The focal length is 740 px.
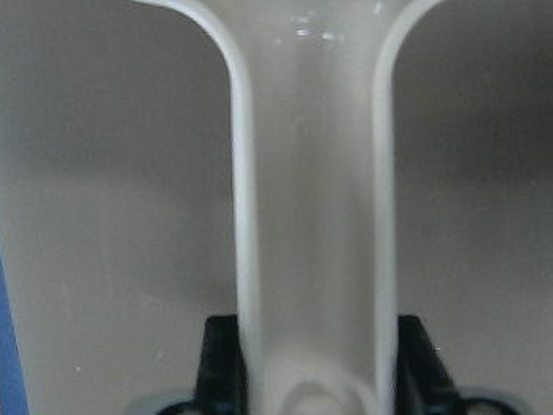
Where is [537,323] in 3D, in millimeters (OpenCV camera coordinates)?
(81, 36, 234)

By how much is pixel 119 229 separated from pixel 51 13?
0.218 ft

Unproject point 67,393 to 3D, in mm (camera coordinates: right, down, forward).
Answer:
(-69, 61, 246)

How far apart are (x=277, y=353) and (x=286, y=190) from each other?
0.034 meters

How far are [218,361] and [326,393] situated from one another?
3.3 cm

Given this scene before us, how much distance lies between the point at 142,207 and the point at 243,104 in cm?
8.5

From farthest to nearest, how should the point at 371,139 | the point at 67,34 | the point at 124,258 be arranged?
the point at 124,258 → the point at 67,34 → the point at 371,139

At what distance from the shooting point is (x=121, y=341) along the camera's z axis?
0.785 feet

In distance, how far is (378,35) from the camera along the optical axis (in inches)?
5.68

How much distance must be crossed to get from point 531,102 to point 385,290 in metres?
0.092

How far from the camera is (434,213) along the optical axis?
22.2 cm

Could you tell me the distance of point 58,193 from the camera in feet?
0.729

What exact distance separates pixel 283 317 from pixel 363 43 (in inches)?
2.33

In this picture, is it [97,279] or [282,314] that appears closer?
[282,314]

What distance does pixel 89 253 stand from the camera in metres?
0.229

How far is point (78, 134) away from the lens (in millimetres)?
216

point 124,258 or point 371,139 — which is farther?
point 124,258

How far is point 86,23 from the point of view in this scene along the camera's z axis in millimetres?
205

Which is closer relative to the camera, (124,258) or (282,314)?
(282,314)

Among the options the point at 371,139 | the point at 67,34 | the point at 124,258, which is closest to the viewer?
the point at 371,139

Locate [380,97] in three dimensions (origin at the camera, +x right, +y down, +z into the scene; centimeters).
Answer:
(2.0, -2.1, 14.4)

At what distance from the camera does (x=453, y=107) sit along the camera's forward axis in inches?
8.32

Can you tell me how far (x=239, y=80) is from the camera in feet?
0.481
